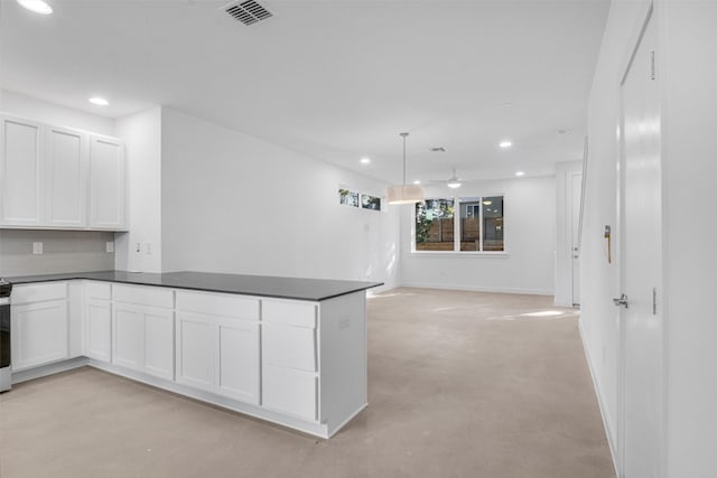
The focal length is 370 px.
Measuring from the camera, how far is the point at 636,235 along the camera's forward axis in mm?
1622

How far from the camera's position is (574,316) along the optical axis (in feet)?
20.4

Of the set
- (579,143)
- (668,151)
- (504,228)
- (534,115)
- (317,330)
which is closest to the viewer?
(668,151)

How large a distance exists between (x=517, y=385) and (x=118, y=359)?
3.61 metres

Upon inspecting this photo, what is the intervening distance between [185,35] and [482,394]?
3.58m

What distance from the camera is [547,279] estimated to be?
8.50 meters

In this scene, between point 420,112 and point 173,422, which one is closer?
point 173,422

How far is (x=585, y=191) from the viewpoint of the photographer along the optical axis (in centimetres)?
449

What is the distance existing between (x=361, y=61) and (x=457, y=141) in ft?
9.30

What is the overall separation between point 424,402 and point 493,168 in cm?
588

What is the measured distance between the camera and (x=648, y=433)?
1402 mm

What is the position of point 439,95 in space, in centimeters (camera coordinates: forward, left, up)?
(377, -82, 145)

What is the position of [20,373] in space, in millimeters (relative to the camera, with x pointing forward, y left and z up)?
(3322, 3017, -1201)

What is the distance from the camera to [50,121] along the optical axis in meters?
3.88

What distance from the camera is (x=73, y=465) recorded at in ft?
6.91

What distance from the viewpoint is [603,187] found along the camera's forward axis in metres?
2.69

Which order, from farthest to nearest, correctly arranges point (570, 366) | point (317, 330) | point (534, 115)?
point (534, 115) → point (570, 366) → point (317, 330)

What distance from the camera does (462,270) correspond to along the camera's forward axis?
9.41m

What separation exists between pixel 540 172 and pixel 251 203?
246 inches

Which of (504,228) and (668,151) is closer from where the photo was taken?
(668,151)

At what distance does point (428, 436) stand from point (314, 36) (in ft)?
9.42

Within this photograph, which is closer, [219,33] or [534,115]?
[219,33]

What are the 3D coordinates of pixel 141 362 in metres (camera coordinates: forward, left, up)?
(3.23, 1.88, -1.07)
